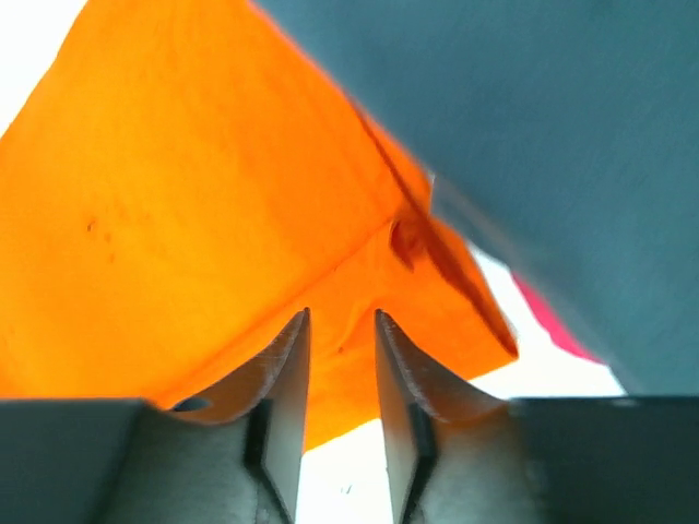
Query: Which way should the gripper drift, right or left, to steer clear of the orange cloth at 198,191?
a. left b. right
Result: b
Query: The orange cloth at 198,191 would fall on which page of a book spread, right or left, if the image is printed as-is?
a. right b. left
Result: b
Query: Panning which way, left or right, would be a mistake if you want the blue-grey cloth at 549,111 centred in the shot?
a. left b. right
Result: a
